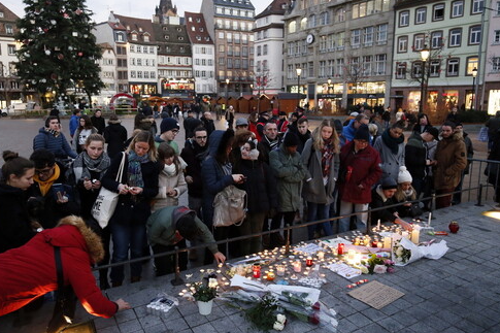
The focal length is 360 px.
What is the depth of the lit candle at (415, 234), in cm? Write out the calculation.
Edges: (416, 225), (414, 243)
True span ≈ 27.7 cm
Apparent span = sqrt((416 - 414)^2 + (243 - 225)^2) = 18 px
Distance = focal length * true span / apparent span = 360 * 27.7 / 18 = 554.0 cm
